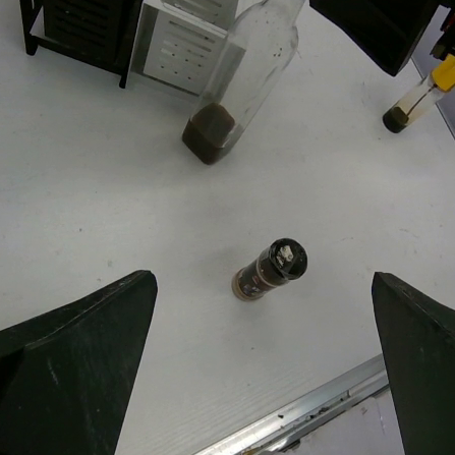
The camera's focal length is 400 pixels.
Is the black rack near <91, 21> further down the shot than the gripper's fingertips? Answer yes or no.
No.
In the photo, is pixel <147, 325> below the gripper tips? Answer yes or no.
Yes.
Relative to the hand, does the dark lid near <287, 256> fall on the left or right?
Right.
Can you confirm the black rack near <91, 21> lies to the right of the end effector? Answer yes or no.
No.
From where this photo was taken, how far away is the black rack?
About 0.413 meters.
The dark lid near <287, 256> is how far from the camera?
About 0.376 meters.
